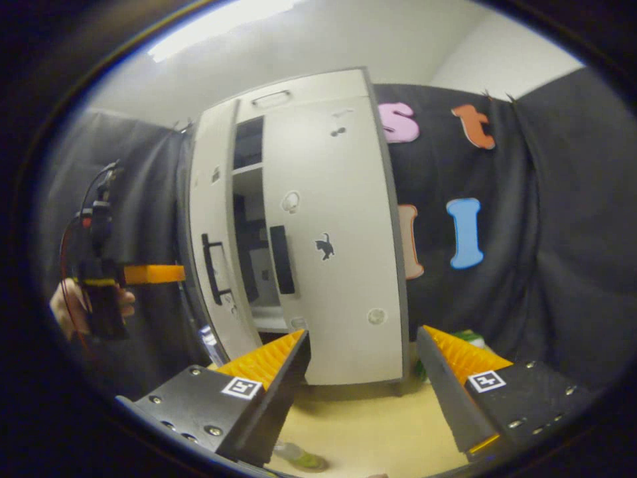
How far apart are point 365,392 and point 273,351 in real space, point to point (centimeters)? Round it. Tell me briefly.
Point 273,351 lies at a distance from point 365,392 of about 66 centimeters.
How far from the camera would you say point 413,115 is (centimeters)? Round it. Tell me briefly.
In this image, the depth of point 413,115 is roughly 67 centimeters.
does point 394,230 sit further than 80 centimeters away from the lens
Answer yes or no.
No.
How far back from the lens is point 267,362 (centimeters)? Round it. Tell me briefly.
From where the picture was taken, point 267,362 is about 10 centimeters away.
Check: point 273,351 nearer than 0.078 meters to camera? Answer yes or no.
No.
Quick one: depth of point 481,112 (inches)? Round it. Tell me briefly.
From the lens, point 481,112 is about 23 inches away.
